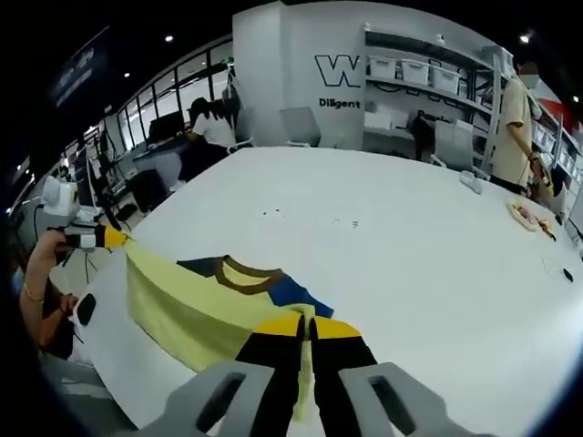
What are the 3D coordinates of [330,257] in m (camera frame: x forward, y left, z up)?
(0.368, -0.055, -0.057)

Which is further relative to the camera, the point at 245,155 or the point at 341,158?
the point at 245,155

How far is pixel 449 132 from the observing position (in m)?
1.21

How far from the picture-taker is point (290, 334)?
0.276 ft

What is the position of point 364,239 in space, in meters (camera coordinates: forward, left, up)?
(0.398, -0.136, -0.026)

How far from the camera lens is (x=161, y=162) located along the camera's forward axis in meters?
1.69

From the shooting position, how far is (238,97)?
6.229 ft

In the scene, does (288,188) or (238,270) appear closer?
(238,270)

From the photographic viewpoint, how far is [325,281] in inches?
12.77

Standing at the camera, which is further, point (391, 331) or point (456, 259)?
point (456, 259)

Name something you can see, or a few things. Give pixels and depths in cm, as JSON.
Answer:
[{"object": "brown collar", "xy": [244, 276], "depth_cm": 33.8}]

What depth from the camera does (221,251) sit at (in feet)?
1.29

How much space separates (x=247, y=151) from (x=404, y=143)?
5.214 feet

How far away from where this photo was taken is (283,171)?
2.319ft

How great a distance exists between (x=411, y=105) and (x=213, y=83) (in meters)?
3.23

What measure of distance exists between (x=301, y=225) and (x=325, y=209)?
0.289ft

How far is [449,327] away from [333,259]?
0.846ft

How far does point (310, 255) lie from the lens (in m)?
0.37
